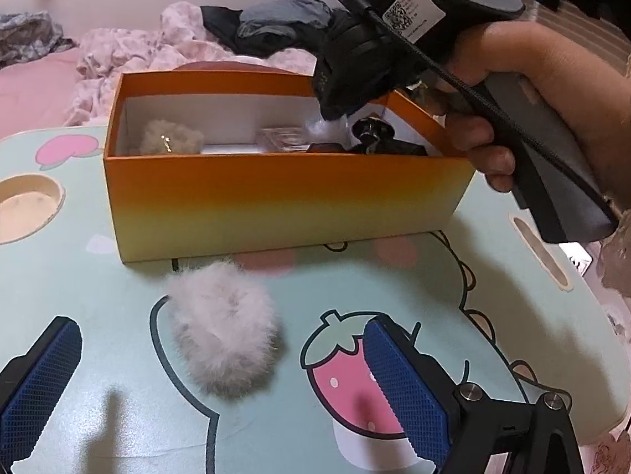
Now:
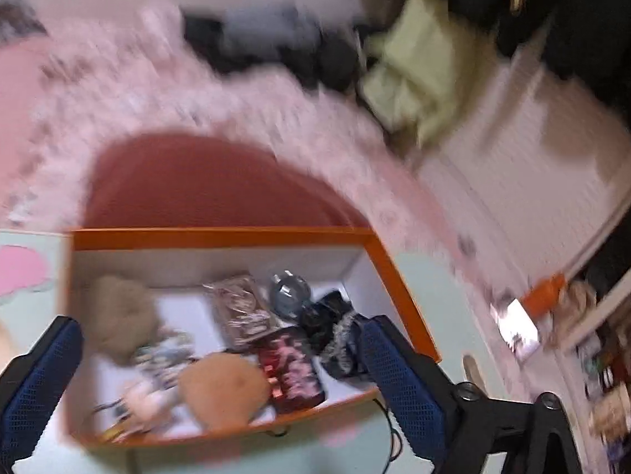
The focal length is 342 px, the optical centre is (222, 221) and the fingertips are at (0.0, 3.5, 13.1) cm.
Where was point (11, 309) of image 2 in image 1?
[63, 170]
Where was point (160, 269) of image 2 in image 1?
[208, 122]
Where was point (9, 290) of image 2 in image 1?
[60, 159]
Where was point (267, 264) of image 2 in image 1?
[313, 116]
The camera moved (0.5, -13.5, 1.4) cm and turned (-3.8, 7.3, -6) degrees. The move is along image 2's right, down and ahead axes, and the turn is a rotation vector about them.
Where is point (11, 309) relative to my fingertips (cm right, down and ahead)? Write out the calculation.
Same point in image 1: (63, 170)
Lens distortion: too large to triangulate
Depth: about 21.1 cm
Right of the camera: about -15.5 cm
Down from the camera: about 6.5 cm
From the fingertips = (right, down, depth) - fingertips = (-15.5, 6.5, 21.1) - (0.0, 3.5, 13.1) = (-15.5, 3.0, 8.0) cm
Between the fingers? no
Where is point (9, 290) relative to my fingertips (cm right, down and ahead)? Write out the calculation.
Same point in image 1: (60, 159)
Lens distortion: too large to triangulate
Depth: about 22.1 cm
Right of the camera: about -16.3 cm
Down from the camera: about 5.3 cm
From the fingertips = (right, down, depth) - fingertips = (-16.3, 5.3, 22.1) - (0.0, 3.5, 13.1) = (-16.3, 1.8, 9.0) cm
Between the fingers? no
